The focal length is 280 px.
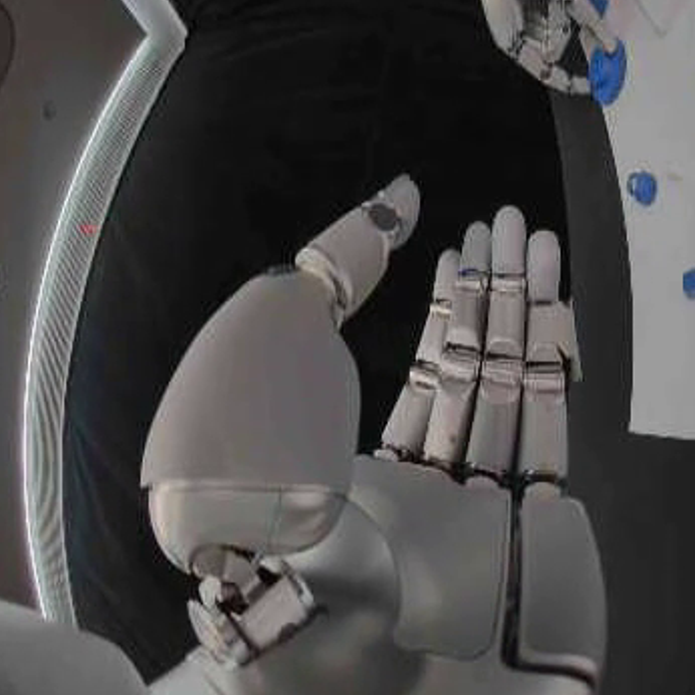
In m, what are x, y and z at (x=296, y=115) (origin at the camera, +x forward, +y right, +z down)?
(0.681, -0.161, -0.542)

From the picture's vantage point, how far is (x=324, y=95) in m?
0.67

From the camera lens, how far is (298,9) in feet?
2.63

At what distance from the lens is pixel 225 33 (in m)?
0.88

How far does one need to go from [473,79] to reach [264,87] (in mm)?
683

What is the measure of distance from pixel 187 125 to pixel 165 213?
1.072 ft

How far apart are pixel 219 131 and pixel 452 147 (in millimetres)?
737

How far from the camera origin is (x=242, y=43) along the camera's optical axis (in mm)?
830

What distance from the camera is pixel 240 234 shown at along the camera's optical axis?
0.65m

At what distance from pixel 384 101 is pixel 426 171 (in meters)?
0.24

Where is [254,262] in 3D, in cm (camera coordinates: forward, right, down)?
(62.9, -22.8, -16.1)

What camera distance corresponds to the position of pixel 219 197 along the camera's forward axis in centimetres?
68.4

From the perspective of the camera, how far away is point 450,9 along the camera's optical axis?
62.9 centimetres

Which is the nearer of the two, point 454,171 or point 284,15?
point 454,171

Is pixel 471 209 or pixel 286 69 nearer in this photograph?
pixel 471 209

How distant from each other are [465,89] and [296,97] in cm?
51.0

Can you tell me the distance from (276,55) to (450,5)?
2.261ft

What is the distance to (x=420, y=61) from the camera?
0.61 meters

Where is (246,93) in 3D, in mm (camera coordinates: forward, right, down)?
(751, -372, -696)

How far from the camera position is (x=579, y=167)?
25.3 cm

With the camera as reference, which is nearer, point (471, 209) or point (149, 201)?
point (471, 209)
